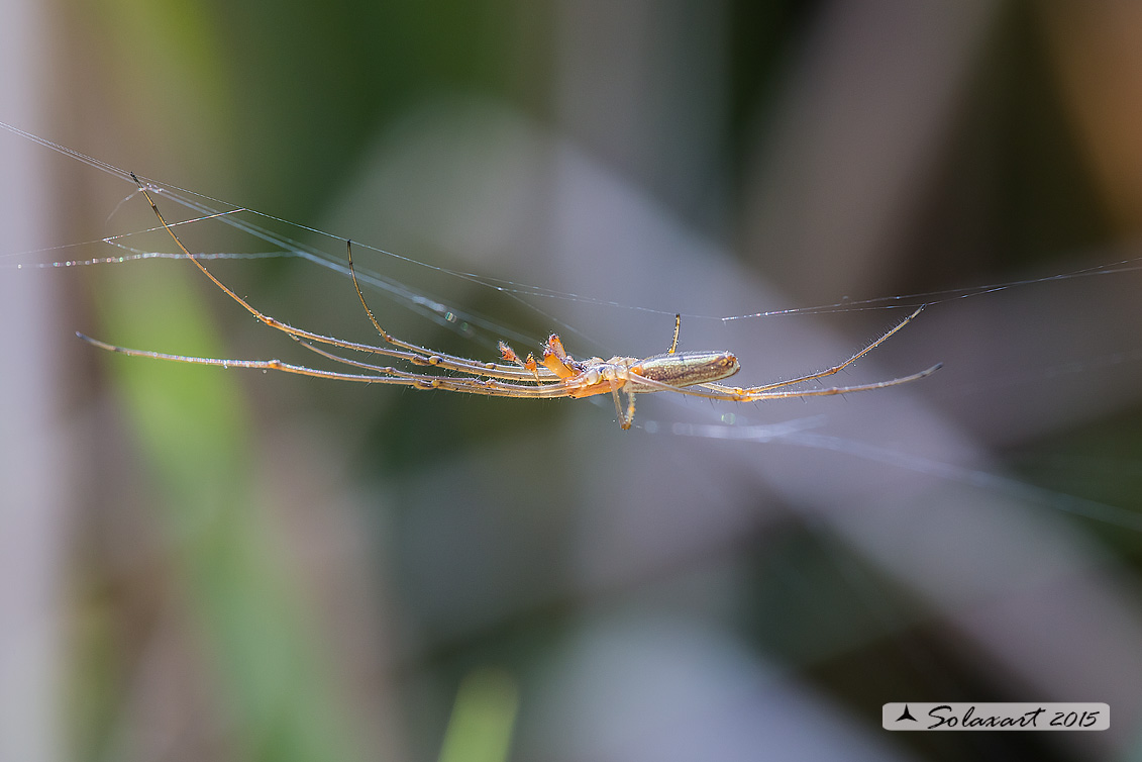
What's your best estimate of how long the long-jawed orb weaver spider at (522, 371) is? Measure in mm. Use a full sentence. Along its longest axis, the long-jawed orb weaver spider at (522, 371) measures 54 millimetres.
